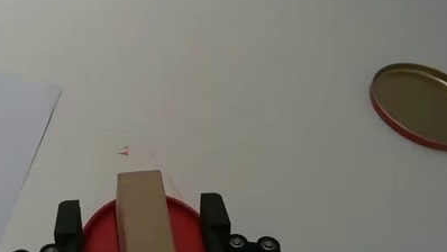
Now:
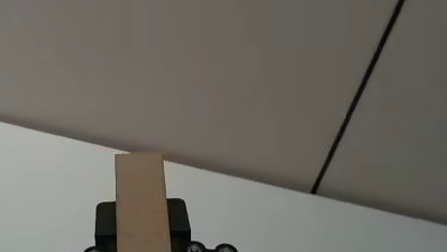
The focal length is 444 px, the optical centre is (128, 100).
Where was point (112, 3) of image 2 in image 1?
out of view
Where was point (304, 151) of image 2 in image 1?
out of view
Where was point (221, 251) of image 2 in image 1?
on the gripper
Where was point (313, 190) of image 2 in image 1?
out of view
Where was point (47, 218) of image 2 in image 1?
out of view
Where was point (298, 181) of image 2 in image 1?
out of view
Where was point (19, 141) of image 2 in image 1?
out of view
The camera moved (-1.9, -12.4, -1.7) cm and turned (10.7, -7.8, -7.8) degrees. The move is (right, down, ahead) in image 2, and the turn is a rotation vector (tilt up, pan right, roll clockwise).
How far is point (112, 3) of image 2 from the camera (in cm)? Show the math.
Same point in image 1: out of view, so can't triangulate
Depth ≈ 33.8 cm
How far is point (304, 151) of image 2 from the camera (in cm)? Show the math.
Same point in image 1: out of view, so can't triangulate
Depth ≈ 37.2 cm
